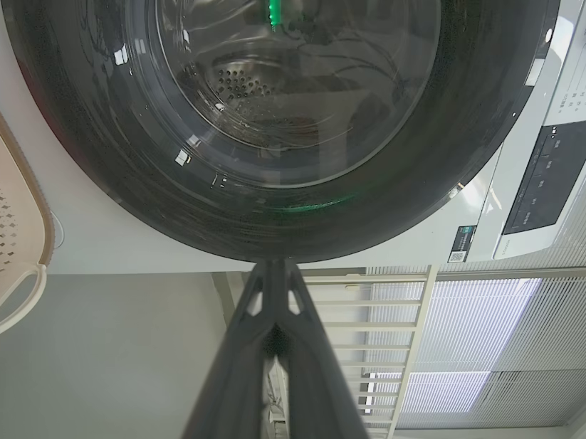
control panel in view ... yes
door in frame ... yes
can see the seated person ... no
